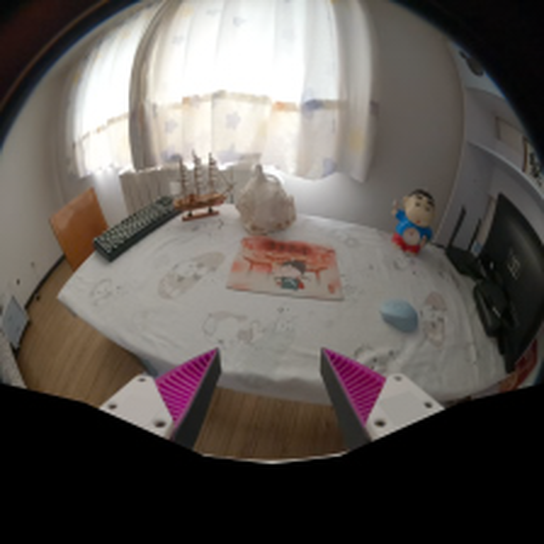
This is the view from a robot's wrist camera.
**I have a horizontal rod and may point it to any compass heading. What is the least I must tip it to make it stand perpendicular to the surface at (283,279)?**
89°.

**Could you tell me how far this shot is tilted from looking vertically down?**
47°.

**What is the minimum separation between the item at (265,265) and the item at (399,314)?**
0.10m.

